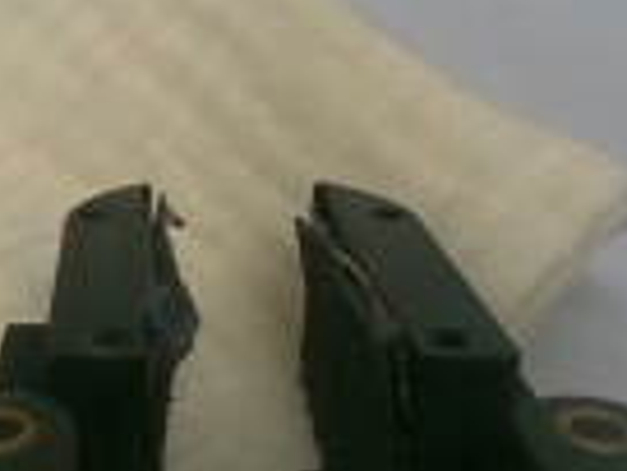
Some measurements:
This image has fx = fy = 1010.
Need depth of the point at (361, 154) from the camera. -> Somewhere near 13.0 cm.
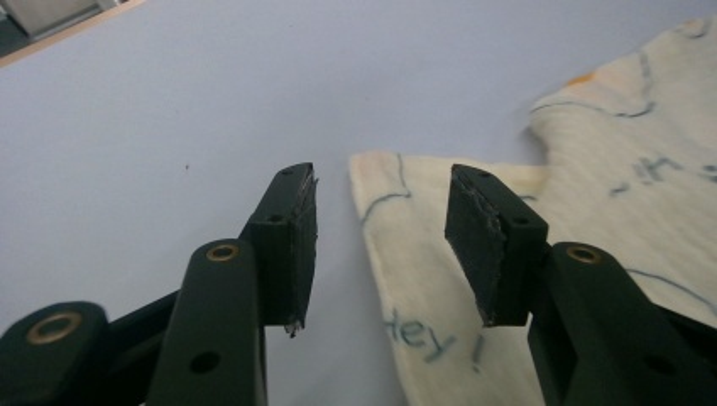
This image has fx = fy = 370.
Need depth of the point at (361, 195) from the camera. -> Somewhere near 15.7 cm.
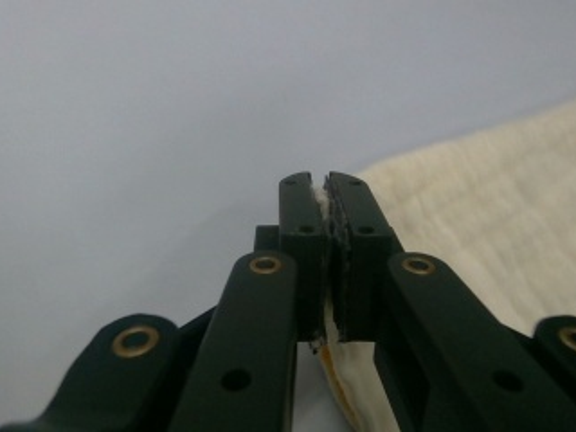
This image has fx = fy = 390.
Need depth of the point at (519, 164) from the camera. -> Somewhere near 14.1 cm.
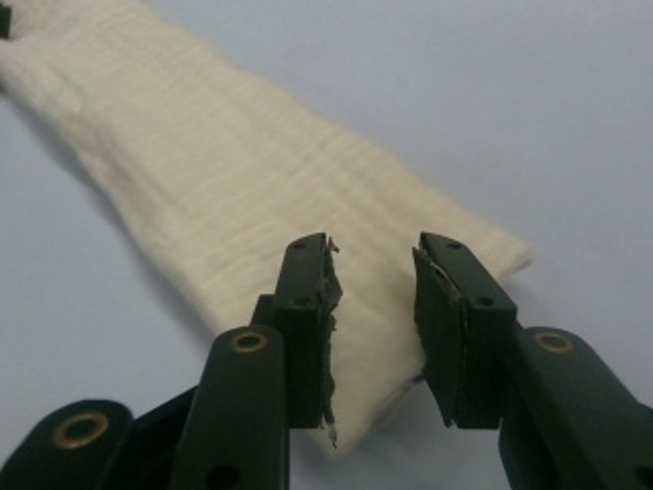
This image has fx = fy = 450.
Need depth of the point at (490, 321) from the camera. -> Somewhere near 7.0 cm.
